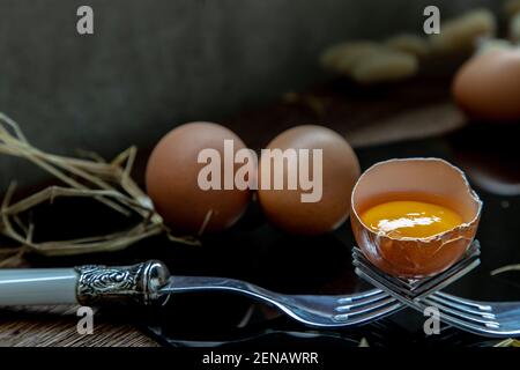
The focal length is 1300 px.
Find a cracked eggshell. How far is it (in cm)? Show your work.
Location: (424, 189)
Opposite edges: (384, 162), (446, 268)
Apparent span = √((446 - 384)² + (268 - 162)²) = 123 px
Physical span ≈ 4.6 cm
Distance from the camera = focal length × physical span / apparent span = 1300 × 4.6 / 123 = 48.6 cm
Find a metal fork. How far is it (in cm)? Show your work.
Location: (298, 302)
Opposite edges: (162, 288), (402, 306)
Apparent span = √((402 - 162)² + (306 - 288)²) = 241 px
Physical span ≈ 8.9 cm
Distance from the camera = focal length × physical span / apparent span = 1300 × 8.9 / 241 = 48.0 cm
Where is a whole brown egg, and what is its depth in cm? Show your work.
Location: (186, 182)
Opposite edges: (182, 125), (205, 231)
Apparent span = √((205 - 182)² + (231 - 125)²) = 108 px
Physical span ≈ 4.4 cm
Distance from the camera = focal length × physical span / apparent span = 1300 × 4.4 / 108 = 53.0 cm
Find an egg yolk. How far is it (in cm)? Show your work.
Location: (410, 219)
Opposite edges: (361, 217), (461, 220)
Apparent span = √((461 - 361)² + (220 - 217)²) = 100 px
Physical span ≈ 3.7 cm
Distance from the camera = focal length × physical span / apparent span = 1300 × 3.7 / 100 = 48.1 cm
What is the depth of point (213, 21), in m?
0.65
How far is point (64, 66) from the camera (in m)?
0.61
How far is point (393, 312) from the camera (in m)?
0.48
